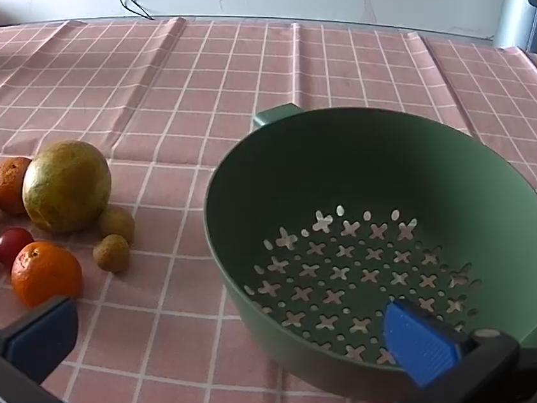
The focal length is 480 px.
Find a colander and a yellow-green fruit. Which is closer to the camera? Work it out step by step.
Colander: pixel (334, 214), depth: about 33.8 cm
Yellow-green fruit: pixel (68, 182), depth: about 30.3 cm
Comparison: 30.3 < 33.8
Closer: yellow-green fruit
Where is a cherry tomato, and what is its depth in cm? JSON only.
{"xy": [11, 240], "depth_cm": 30.3}
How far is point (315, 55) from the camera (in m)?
0.56
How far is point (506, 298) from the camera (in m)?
0.24
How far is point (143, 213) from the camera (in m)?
0.35
